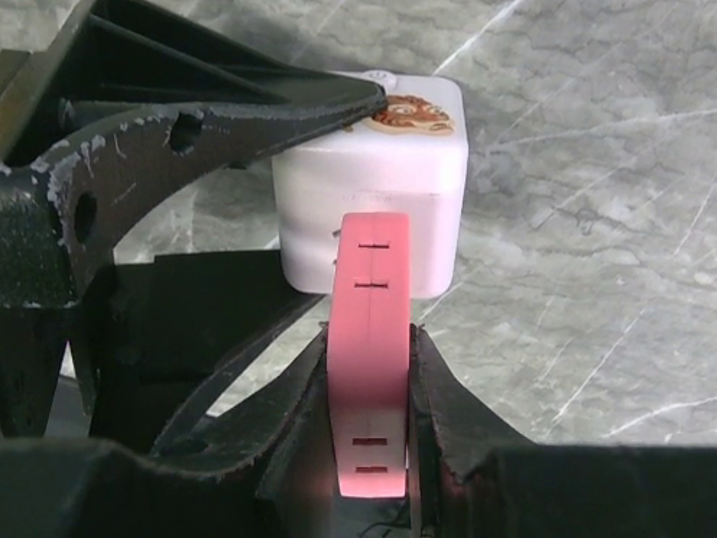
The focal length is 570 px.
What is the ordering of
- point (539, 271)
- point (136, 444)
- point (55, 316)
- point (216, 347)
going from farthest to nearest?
point (539, 271) → point (216, 347) → point (136, 444) → point (55, 316)

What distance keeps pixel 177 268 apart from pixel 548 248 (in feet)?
0.489

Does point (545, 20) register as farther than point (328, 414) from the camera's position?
Yes

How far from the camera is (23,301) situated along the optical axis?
0.279 feet

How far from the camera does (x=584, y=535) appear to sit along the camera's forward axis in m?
0.030

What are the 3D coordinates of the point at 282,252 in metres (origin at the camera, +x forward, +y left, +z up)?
(0.186, 0.024, 0.005)

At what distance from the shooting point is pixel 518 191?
22.3cm

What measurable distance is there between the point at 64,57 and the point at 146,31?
5.0 cm

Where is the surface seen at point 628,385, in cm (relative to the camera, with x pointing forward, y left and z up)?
(28.8, -14.1, -6.1)

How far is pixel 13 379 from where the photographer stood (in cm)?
9.8

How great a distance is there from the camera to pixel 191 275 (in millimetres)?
198

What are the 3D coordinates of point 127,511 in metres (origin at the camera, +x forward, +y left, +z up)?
(0.045, 0.018, -0.019)

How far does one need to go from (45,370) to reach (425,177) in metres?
0.103

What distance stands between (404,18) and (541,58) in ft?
0.160

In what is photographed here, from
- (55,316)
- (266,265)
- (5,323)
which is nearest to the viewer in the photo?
(5,323)

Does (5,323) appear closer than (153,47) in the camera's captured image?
Yes

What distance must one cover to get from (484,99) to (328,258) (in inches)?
3.23

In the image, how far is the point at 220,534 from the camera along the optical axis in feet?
0.188

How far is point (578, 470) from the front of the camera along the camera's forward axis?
0.032 m

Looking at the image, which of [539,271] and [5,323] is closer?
[5,323]

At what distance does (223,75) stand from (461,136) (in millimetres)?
66

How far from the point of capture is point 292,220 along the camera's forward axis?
17.3 centimetres

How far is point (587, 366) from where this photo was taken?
0.282m
